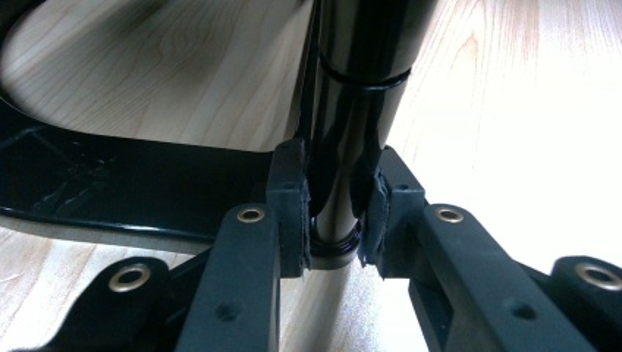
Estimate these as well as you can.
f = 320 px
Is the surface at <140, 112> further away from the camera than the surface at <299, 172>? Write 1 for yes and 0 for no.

1

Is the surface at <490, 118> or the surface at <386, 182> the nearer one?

surface at <386, 182>

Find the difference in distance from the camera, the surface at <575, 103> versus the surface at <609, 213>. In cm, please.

3.6

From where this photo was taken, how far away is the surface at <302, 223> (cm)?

8.4

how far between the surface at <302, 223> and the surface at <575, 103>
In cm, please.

17.3

